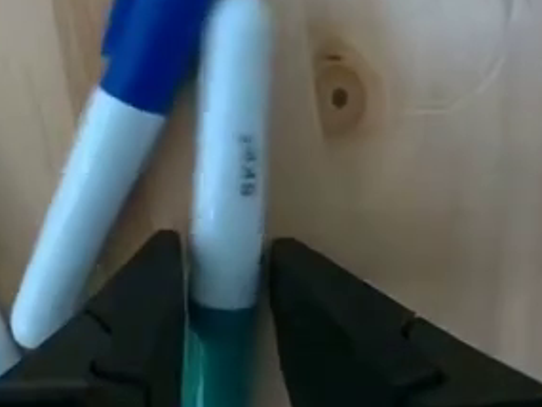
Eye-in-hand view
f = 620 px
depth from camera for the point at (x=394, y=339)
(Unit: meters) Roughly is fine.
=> It's 0.07 metres away.
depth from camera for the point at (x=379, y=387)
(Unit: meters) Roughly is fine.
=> It's 0.07 metres away.
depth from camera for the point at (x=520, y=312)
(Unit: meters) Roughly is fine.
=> It's 0.10 metres away.
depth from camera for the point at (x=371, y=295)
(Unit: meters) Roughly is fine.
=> It's 0.09 metres away.
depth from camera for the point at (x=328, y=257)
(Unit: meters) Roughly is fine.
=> It's 0.10 metres away.
